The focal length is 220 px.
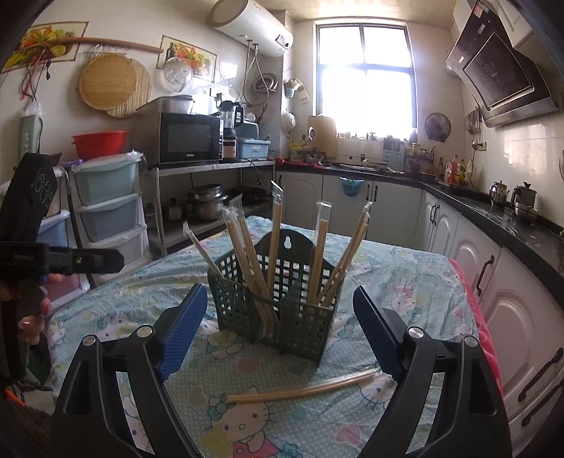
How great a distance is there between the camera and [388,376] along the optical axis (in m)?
0.220

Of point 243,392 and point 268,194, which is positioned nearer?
point 243,392

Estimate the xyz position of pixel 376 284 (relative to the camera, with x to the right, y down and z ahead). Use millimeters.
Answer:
(216, 119, 441)

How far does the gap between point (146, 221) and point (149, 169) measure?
0.340m

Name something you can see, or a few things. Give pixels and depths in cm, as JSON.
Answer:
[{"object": "dark green utensil basket", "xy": [279, 310], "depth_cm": 25.6}, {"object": "table", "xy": [405, 268], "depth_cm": 50.0}]

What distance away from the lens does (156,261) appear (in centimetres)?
51.1

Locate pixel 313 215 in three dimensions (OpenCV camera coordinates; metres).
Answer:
(0.284, -0.144, 1.859)

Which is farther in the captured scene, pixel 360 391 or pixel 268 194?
pixel 268 194

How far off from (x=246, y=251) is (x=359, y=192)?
61.20 inches

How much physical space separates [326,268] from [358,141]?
2126 millimetres

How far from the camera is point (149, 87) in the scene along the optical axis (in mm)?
942

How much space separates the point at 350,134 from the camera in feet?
6.754

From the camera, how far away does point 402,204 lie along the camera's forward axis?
4.903ft

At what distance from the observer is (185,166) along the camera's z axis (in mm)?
1002

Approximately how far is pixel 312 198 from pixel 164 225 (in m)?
1.186

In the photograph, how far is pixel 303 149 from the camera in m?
2.101

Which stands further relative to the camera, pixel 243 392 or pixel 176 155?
pixel 176 155

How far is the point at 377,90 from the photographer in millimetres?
1802
